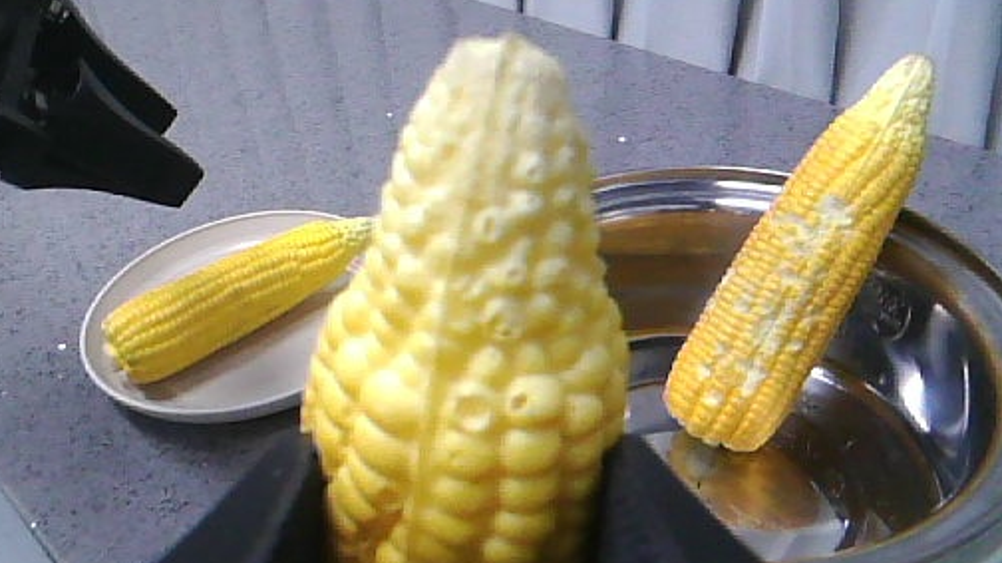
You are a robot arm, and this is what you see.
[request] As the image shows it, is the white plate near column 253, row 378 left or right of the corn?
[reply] left
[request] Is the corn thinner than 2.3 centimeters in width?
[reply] Nope.
